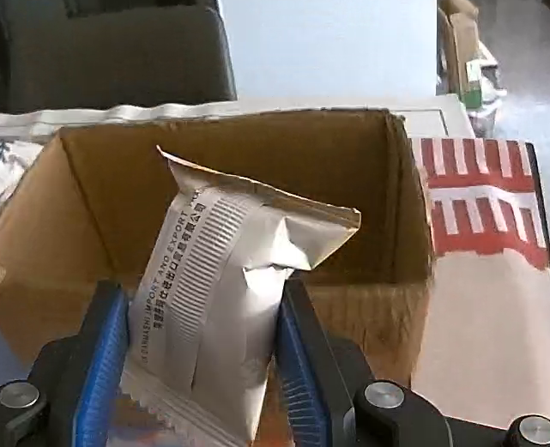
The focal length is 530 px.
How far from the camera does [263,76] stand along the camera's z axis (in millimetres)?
1464

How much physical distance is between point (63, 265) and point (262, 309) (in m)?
0.276

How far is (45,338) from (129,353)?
17.4 centimetres

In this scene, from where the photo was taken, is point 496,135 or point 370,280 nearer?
point 370,280

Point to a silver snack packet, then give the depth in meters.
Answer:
(235,292), 0.109 meters

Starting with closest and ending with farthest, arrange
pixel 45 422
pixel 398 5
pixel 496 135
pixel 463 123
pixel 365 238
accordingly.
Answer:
pixel 45 422 < pixel 365 238 < pixel 463 123 < pixel 398 5 < pixel 496 135

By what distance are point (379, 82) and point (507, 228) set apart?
108.2cm

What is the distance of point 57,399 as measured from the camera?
7.5cm

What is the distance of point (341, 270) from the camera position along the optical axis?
0.395m

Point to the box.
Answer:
(407, 197)

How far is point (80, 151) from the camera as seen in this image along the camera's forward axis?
1.150 feet

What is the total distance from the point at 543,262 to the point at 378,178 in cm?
20.3

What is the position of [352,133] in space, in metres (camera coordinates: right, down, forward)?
(0.049, -0.055, 0.325)

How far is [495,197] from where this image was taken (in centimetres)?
47.3

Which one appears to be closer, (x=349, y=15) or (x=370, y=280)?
(x=370, y=280)

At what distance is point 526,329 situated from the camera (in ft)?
1.171

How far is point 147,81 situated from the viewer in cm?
71.9

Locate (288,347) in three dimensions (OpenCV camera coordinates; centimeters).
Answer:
(0.3, 2.4, 10.1)

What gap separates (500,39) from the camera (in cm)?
253.8
